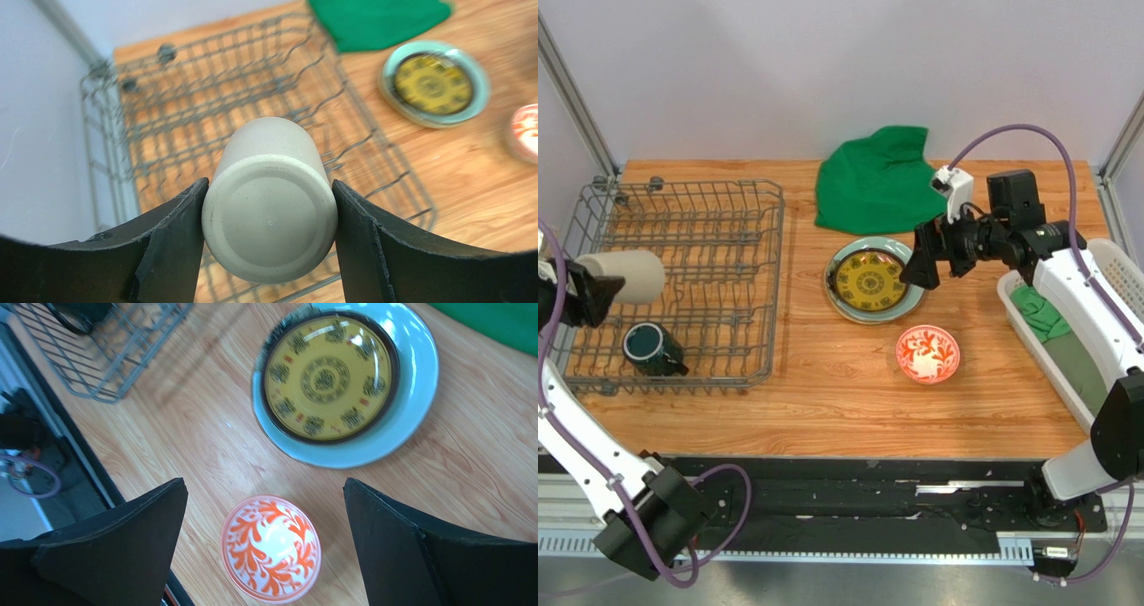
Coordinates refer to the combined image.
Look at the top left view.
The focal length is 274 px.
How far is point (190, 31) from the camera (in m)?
0.64
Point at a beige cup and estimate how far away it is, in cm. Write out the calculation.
Pixel: (270, 208)
Opposite edges: (212, 179), (337, 226)
Size in the image = sqrt((337 - 212)**2 + (226 - 179)**2) = 134 px
True size ~ 5.7 cm
Distance from the camera = focal length * true size / size in the image = 274 * 5.7 / 134 = 11.7 cm
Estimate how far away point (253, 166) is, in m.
0.11
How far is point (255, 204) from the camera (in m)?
0.11
